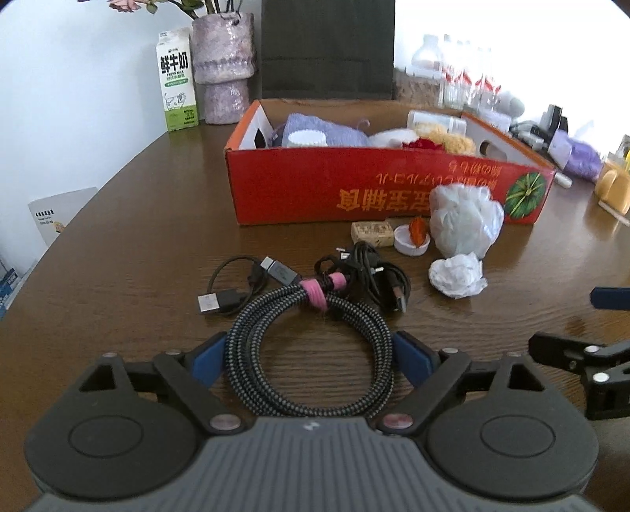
The vase at pixel x=225, y=67 appears at a camera distance of 450 mm.
The range from the camera to the small wooden block at pixel x=372, y=232 is 226 mm.
From where the picture was taken, the white jar lid at pixel x=307, y=139 is about 268 mm away.
The red cardboard box at pixel x=354, y=193 sits 235 mm from the camera.
Straight-line distance, the milk carton at pixel x=176, y=79 to the red cardboard box at pixel x=354, y=193: 513 mm.
In this photo, of the point at x=88, y=179 and the milk carton at pixel x=176, y=79, the more distant one is the point at x=88, y=179.
Ranking the point at x=338, y=192 and the black bag at pixel x=327, y=47 by depth, the farther comes out as the black bag at pixel x=327, y=47.
